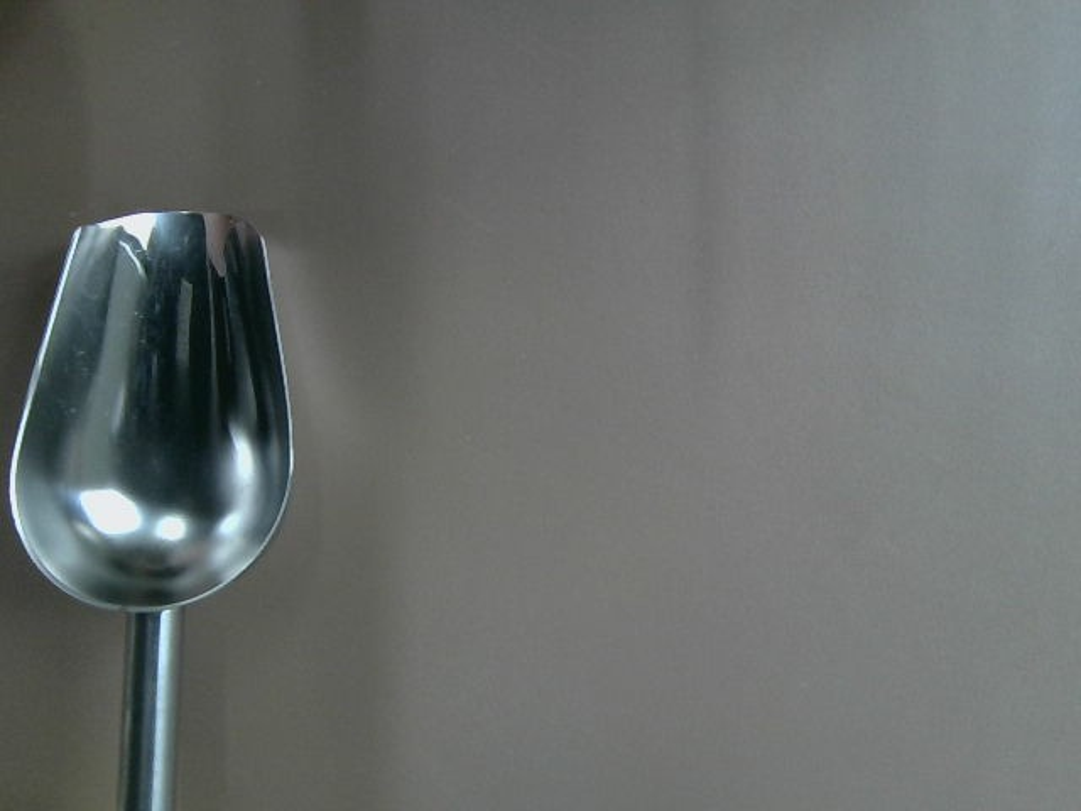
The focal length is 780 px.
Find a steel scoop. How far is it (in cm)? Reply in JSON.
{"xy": [152, 468], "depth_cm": 28.6}
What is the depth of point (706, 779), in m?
0.334
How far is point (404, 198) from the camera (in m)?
0.310
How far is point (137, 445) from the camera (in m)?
0.286
